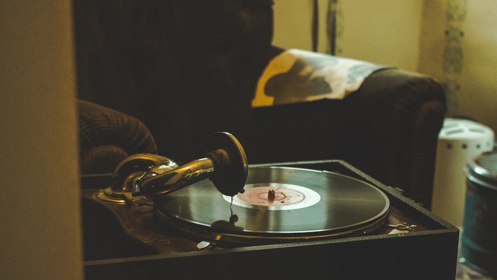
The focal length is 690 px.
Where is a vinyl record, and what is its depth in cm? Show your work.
Pixel: (278, 205)
Edge pixels: (157, 211), (387, 201)
Span in the image = √((387 − 157)² + (211 − 201)²) = 230 px
Physical span ≈ 25.2 cm
Distance from the camera = focal length × physical span ÷ span in the image = 690 × 25.2 ÷ 230 = 75.6 cm
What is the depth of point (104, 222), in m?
0.813
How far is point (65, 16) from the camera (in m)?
0.457
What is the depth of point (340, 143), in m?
1.151
